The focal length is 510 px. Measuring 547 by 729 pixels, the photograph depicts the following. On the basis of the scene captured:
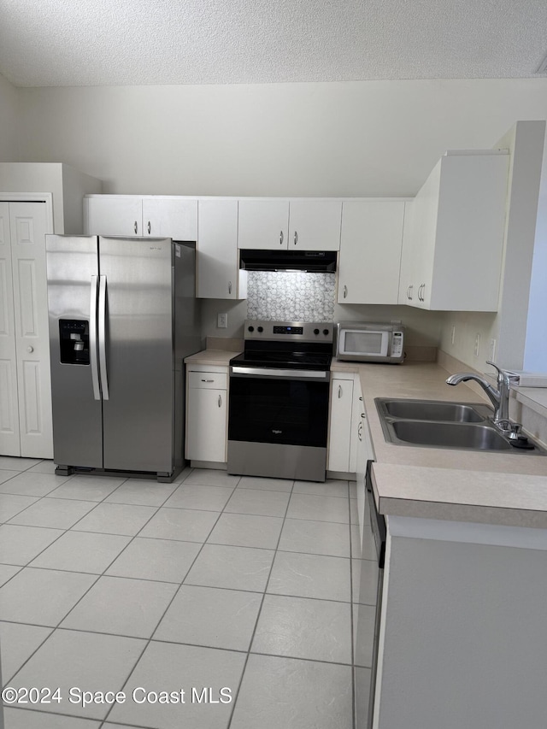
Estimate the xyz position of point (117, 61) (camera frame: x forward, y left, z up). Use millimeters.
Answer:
(3783, 1161, 2252)

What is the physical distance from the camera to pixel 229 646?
6.60ft

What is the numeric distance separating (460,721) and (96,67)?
4.51 meters

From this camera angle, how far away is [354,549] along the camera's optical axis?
2.79m

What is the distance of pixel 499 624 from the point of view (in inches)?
43.0

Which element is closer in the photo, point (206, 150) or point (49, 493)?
point (49, 493)

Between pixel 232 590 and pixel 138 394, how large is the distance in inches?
67.1

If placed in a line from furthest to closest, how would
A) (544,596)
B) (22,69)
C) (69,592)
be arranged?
(22,69) > (69,592) > (544,596)

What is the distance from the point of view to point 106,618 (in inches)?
84.6

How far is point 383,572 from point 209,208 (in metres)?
3.27

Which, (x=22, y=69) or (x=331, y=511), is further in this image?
(x=22, y=69)

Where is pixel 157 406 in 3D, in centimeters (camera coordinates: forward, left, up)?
(364, 83, -30)

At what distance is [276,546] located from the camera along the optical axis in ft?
9.18

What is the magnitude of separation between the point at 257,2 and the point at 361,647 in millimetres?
3282

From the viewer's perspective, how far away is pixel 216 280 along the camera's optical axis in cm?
397

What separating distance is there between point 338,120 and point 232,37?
107 cm

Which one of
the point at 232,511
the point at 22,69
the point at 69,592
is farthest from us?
the point at 22,69

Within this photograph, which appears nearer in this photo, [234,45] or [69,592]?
[69,592]

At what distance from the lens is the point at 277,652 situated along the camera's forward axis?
1981mm

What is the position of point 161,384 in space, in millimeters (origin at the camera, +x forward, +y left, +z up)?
(3604, 797, -139)

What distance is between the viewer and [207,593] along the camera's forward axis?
235 centimetres

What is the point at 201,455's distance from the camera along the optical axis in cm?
393

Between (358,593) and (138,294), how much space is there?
235 cm
